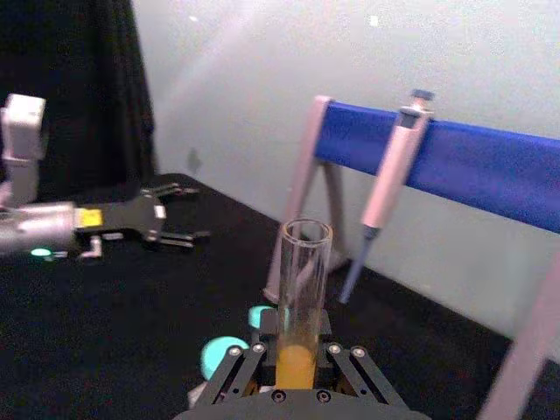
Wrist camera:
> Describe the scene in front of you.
Your gripper is at the bottom of the view, with a clear tube standing upright at its jaws. Behind it, a pipette hangs on a rack on a black surface, and another robot arm with a dark gripper reaches in from the left. A pale wall and a dark curtain are in the background.
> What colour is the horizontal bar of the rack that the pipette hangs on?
Blue.
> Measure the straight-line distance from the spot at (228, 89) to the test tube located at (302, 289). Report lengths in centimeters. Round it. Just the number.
66
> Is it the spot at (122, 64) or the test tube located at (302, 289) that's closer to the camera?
test tube located at (302, 289)
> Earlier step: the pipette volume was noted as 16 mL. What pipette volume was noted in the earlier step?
The pipette volume noted earlier was 16 mL.
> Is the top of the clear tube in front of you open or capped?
The top of the clear tube is open, with no cap on it.
